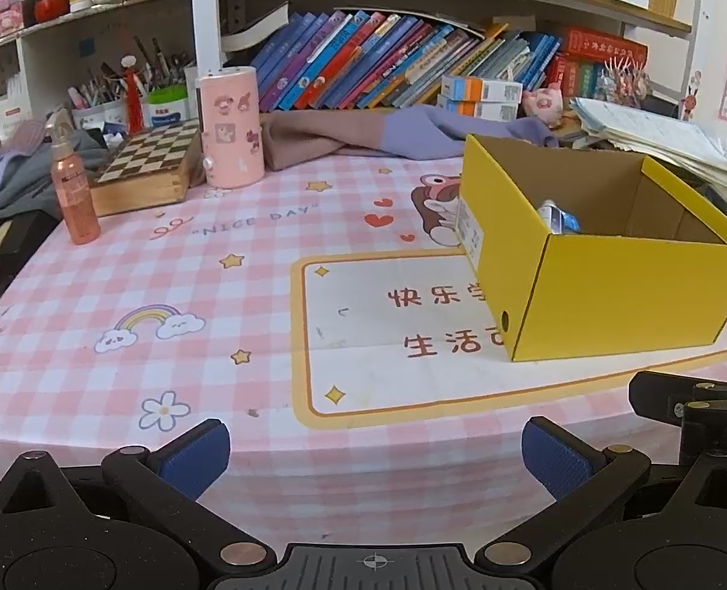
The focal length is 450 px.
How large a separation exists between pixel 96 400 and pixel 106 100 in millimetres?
782

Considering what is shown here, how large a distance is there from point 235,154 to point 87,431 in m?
0.421

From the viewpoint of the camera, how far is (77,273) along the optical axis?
1.469ft

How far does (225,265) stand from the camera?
17.94 inches

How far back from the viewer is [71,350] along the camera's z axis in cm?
35.0

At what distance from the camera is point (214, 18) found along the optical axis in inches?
23.85

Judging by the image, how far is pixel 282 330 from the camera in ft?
1.239

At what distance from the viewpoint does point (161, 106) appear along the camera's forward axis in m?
0.756

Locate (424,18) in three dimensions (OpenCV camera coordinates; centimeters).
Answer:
(11.0, -52.2, 72.8)

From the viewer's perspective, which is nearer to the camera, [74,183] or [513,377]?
[513,377]

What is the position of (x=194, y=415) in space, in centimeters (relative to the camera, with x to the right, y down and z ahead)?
(-12.3, 8.6, 30.3)

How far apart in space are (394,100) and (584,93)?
45.0cm

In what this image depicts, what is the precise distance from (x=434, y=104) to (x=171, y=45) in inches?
23.58

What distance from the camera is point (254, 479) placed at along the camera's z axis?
29.3cm

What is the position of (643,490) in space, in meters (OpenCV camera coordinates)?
(0.059, 0.041, 0.075)

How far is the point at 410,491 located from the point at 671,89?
3.234ft

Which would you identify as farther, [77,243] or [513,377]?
[77,243]

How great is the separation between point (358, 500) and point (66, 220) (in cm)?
47.7

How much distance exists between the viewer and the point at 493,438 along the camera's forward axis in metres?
0.296

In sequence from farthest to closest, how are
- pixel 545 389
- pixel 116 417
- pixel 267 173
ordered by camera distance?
pixel 267 173, pixel 545 389, pixel 116 417

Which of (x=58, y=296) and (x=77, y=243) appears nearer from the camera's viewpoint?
(x=58, y=296)

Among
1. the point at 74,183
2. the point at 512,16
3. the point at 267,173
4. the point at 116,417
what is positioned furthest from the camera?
the point at 512,16

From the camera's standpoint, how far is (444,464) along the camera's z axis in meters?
0.301
